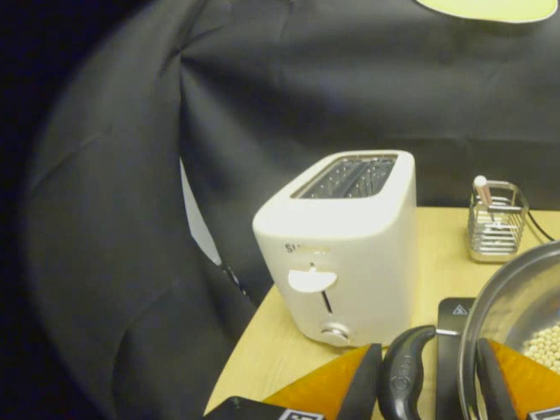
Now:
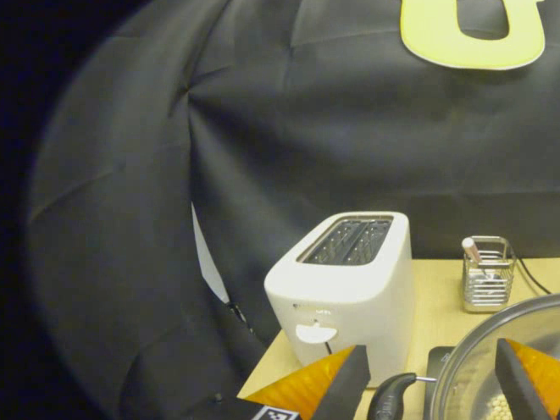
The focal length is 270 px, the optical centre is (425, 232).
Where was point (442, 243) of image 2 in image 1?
[447, 190]
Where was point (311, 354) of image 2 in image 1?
[306, 307]
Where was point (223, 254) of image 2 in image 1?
[214, 212]
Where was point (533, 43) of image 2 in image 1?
[545, 2]
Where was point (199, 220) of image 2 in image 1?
[188, 178]
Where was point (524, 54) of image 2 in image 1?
[536, 11]
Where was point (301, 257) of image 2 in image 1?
[296, 194]
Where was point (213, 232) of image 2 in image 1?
[203, 190]
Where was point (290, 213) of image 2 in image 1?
[285, 164]
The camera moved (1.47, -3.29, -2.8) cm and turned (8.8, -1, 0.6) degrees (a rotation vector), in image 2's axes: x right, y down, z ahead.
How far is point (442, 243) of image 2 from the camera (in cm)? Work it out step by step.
Match in image 1: (447, 190)
Lens distortion: too large to triangulate
Estimated depth ≈ 59.0 cm
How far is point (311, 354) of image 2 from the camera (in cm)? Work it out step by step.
Match in image 1: (306, 307)
Lens distortion: too large to triangulate
Estimated depth ≈ 23.7 cm
